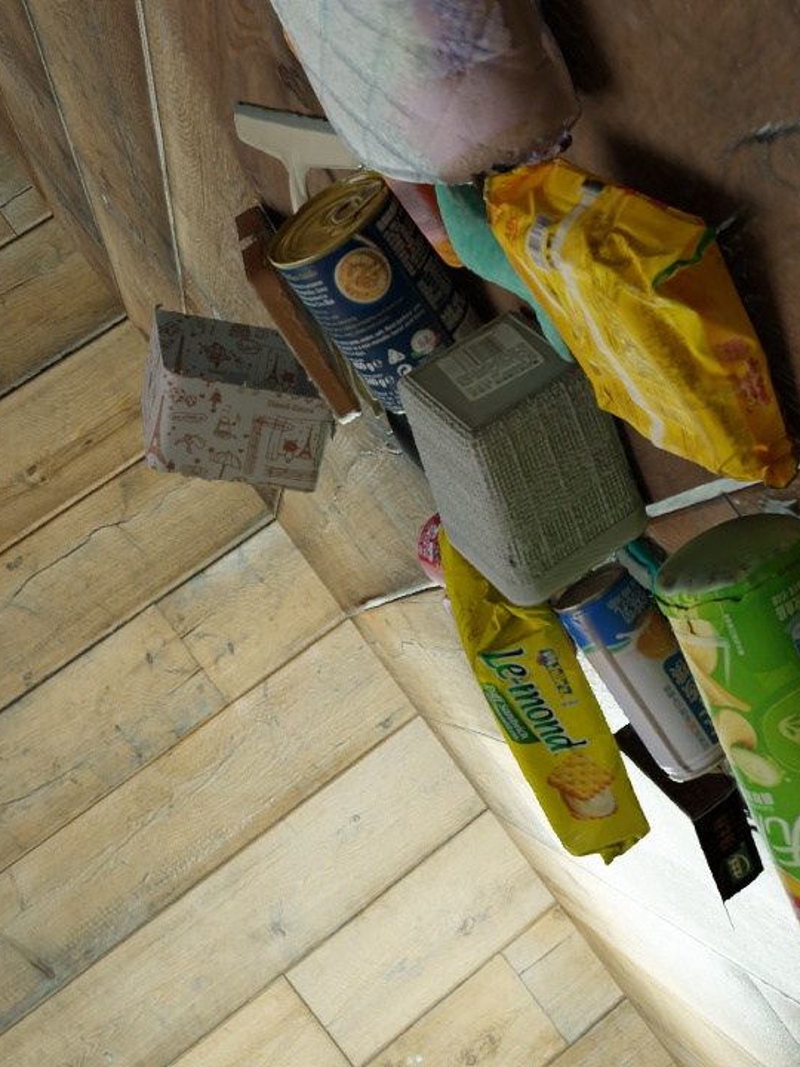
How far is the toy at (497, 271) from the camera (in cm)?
62.7
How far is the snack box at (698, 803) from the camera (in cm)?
99.1
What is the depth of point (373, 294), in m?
0.699
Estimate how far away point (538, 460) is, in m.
0.659
